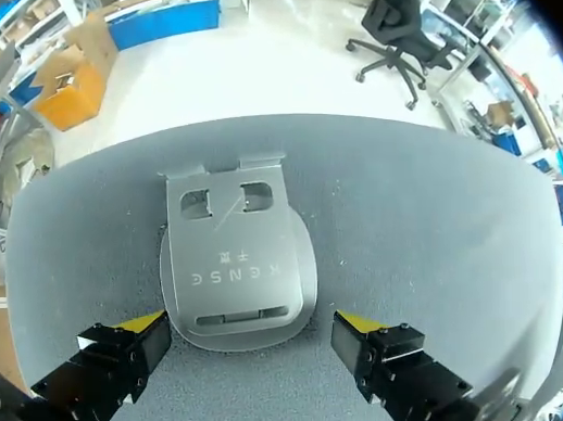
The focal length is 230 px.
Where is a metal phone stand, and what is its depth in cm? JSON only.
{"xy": [237, 255], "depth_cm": 10.6}
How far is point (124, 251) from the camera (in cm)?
12.5
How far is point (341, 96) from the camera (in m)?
1.018
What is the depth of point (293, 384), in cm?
11.4
